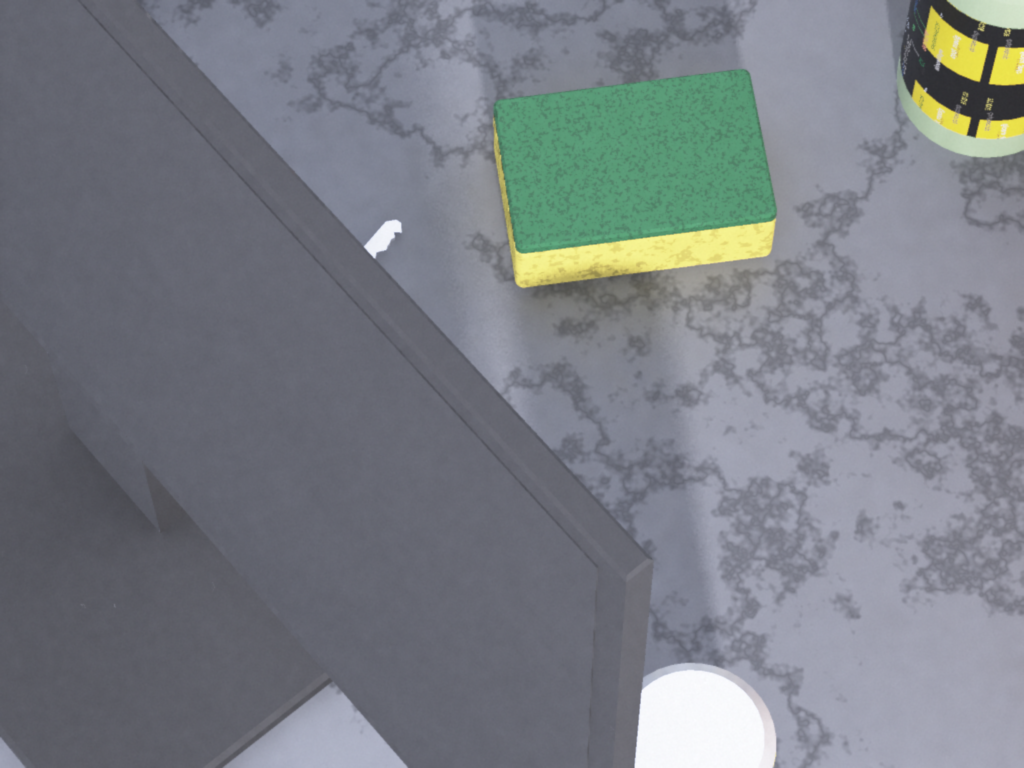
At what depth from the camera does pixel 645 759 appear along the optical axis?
1.085 m

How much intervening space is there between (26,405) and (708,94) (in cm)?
28.1

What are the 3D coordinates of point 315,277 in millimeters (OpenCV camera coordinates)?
(-46, -25, 799)

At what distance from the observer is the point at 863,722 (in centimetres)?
123.0

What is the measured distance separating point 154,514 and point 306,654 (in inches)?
2.94

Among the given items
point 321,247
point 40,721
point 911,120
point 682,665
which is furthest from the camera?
point 911,120

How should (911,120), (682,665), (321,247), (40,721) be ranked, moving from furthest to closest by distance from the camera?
(911,120) → (40,721) → (682,665) → (321,247)

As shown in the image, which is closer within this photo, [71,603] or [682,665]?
[682,665]

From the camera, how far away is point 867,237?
131.1 centimetres

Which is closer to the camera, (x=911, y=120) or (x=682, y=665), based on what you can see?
(x=682, y=665)

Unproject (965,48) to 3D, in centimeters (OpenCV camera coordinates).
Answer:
(16.6, -12.3, 125.8)

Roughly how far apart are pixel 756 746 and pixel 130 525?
28.0 cm

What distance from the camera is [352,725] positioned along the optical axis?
1.231 meters

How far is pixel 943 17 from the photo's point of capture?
125.2 cm

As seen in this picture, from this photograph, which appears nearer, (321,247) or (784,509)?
(321,247)

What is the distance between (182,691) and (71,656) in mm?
43

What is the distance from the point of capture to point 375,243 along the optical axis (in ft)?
4.290

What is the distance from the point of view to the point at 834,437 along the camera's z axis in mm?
1277

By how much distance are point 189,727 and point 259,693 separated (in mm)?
28

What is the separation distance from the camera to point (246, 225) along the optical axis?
821 millimetres

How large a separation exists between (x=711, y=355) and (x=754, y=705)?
22.9cm

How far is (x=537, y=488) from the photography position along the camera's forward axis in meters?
0.758

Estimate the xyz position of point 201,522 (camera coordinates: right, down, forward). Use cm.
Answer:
(-10.1, 4.5, 111.3)
